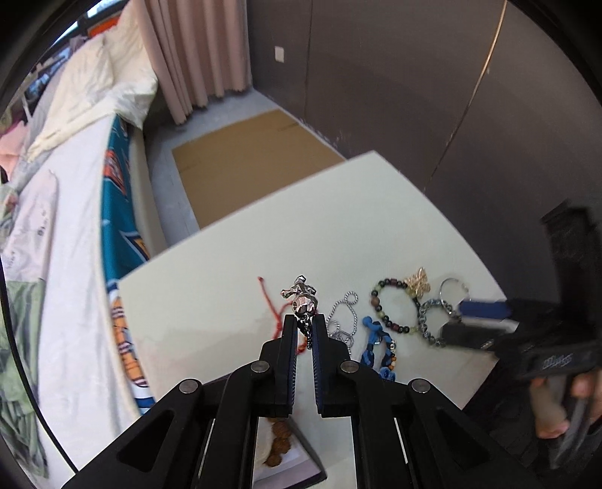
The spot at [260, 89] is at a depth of 49.8 inches.
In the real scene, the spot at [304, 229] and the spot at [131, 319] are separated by 9.6 inches, point to point.
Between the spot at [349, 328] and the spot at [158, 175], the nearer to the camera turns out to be the spot at [349, 328].
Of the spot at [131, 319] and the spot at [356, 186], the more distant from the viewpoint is the spot at [356, 186].
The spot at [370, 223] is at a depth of 11.2 inches.
